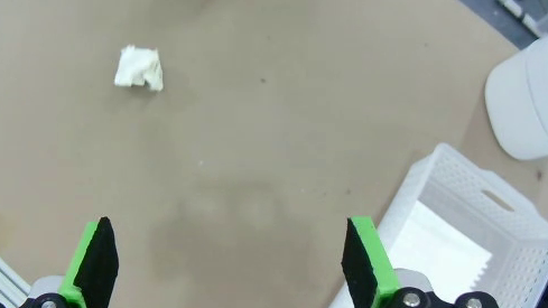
Edge to edge, the paper at (140, 66) spans 4.8 centimetres.
Straight-line distance, the white bin at (541, 89) to the paper at (140, 66): 42.8 centimetres.
